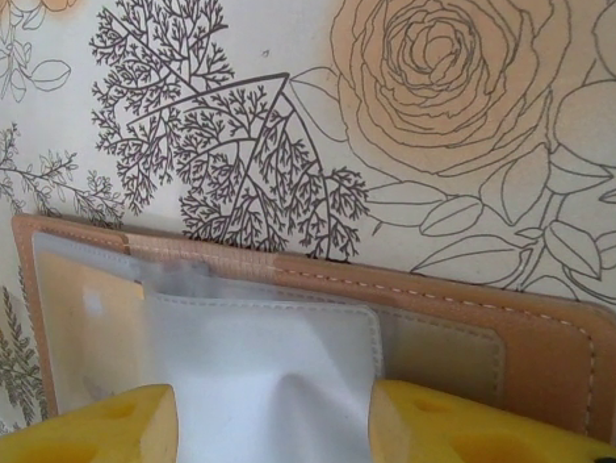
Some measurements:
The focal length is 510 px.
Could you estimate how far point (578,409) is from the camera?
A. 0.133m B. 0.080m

B.

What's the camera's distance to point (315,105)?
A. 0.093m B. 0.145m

A.

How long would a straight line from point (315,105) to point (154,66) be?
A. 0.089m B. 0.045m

B.

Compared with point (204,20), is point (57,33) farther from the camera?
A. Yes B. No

A.

